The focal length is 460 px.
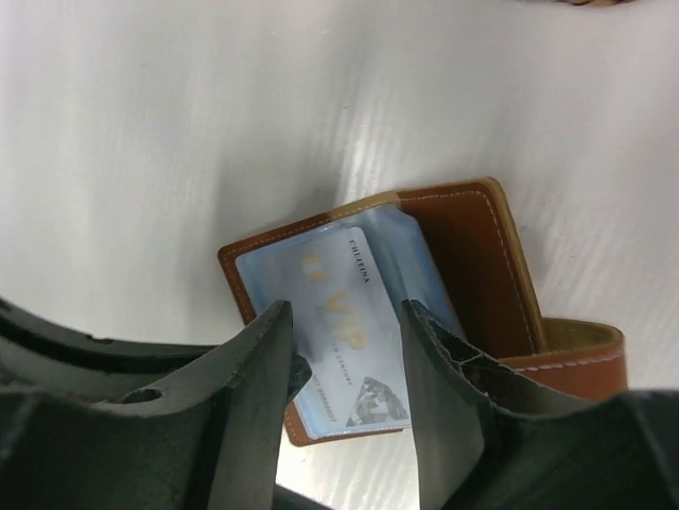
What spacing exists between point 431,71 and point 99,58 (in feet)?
0.51

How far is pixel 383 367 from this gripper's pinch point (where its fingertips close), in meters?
0.05

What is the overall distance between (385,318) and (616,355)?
0.08 metres

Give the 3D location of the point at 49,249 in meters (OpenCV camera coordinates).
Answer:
(-0.156, -0.003, 0.249)

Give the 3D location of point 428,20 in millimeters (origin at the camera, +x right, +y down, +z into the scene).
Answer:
(34, -88, 172)

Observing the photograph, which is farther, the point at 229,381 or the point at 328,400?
the point at 328,400

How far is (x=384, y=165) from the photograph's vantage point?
18.7 centimetres

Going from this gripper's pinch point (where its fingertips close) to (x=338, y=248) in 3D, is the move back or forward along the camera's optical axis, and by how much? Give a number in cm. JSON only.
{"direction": "forward", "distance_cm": 3.4}

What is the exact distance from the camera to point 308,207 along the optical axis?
20.0cm

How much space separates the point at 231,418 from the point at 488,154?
142mm

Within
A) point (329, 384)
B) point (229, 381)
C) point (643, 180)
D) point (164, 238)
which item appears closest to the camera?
point (229, 381)

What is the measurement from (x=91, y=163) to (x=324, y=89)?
126 mm

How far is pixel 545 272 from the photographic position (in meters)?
0.18

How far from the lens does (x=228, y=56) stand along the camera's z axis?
0.650 feet

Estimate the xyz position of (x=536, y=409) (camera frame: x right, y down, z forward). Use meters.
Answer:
(0.027, 0.021, 0.063)

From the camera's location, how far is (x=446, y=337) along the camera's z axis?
107 mm

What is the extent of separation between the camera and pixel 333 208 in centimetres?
19.7

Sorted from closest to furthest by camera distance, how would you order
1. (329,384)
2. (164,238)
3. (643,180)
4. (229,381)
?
(229,381) → (643,180) → (329,384) → (164,238)

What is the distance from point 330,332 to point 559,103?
125 millimetres

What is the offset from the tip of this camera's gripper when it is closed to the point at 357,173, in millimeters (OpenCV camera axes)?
(6, -51, 42)

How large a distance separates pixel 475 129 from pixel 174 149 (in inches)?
5.32

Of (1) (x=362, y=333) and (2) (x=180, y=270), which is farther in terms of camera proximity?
(2) (x=180, y=270)

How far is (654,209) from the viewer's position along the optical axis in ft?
0.53

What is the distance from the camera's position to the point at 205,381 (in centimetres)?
8.2

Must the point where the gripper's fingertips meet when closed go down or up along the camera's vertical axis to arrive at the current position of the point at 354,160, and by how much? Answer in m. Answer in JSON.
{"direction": "up", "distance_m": 0.056}

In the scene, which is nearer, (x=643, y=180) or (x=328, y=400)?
(x=643, y=180)

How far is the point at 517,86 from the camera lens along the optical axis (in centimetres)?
16.7
